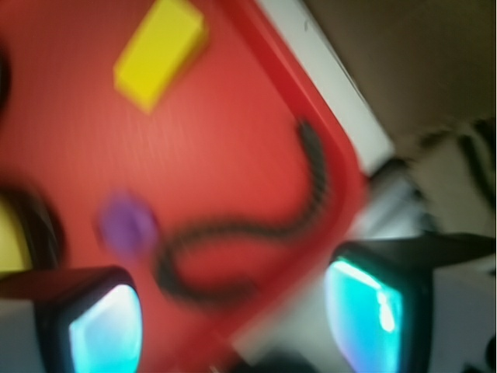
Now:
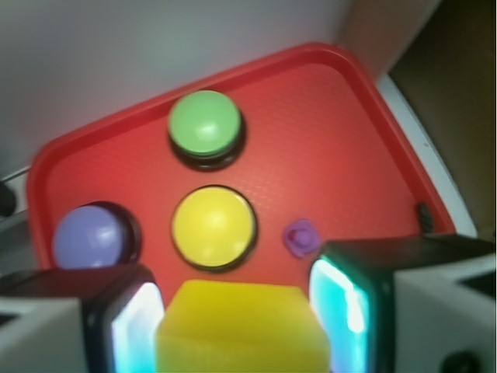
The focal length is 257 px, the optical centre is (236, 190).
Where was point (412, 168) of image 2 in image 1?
[280, 69]
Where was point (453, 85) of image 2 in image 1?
out of view
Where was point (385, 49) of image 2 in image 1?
out of view
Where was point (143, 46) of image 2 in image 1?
out of view
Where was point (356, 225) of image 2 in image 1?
[214, 181]
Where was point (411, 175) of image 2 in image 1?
[281, 81]
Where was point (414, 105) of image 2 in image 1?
out of view
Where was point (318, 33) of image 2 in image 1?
out of view
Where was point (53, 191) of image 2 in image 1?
out of view
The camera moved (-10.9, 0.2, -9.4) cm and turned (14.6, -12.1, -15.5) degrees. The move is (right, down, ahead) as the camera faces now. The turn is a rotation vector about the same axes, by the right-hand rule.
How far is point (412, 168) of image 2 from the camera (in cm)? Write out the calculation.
In image 1: (280, 69)
Lens distortion: too large to triangulate
Depth: about 26.3 cm
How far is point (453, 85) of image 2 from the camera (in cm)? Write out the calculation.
In image 1: out of view, so can't triangulate
Depth: about 23.4 cm
